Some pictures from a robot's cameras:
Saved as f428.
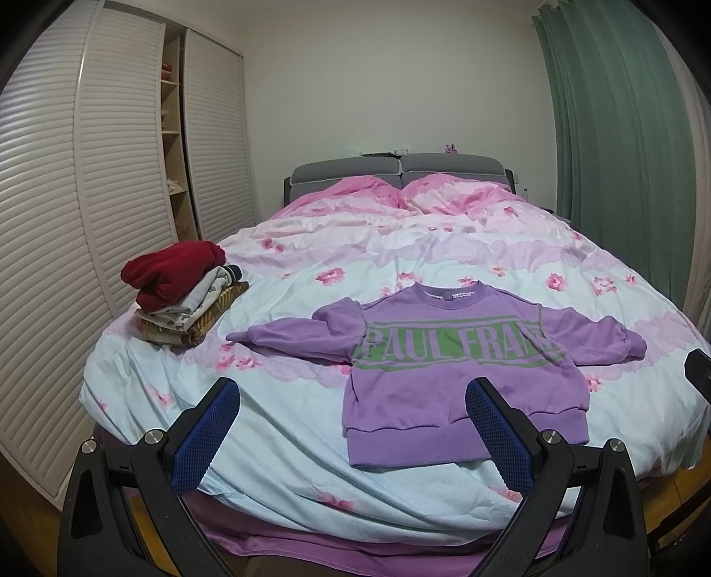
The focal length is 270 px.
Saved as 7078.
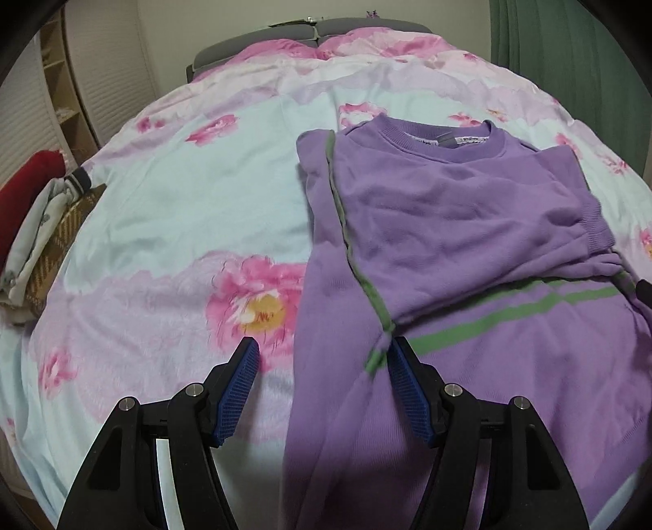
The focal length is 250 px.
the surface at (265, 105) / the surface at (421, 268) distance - 294mm
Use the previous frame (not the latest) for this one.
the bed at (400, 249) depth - 731mm
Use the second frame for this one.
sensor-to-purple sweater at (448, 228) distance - 127mm
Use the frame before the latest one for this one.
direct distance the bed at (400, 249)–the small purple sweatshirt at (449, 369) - 434mm
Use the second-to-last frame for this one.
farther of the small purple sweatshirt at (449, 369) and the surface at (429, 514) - the small purple sweatshirt at (449, 369)
